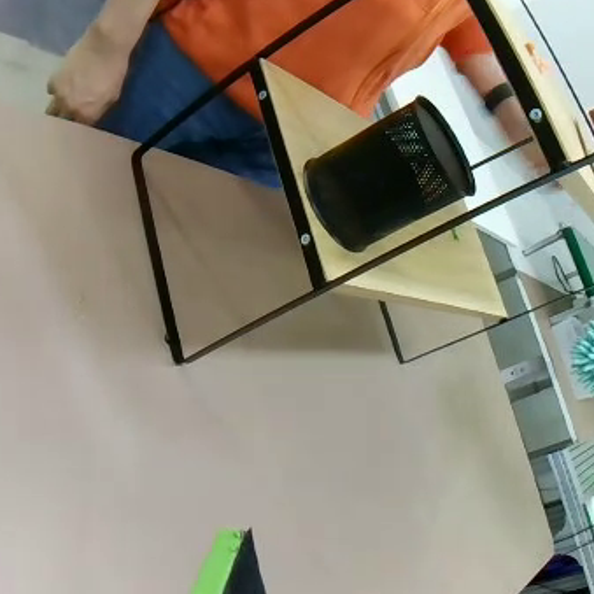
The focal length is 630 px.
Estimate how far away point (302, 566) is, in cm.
59.3
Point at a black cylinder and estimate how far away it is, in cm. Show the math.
Position in the image: (400, 170)
Edges: (316, 212), (456, 139)
Apparent size = sqrt((456 - 316)^2 + (212 - 139)^2) = 158 px
Actual size: about 10.8 cm
Distance = focal length * actual size / apparent size = 630 * 10.8 / 158 = 43.1 cm
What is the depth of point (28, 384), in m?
0.407
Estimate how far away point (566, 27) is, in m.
2.156
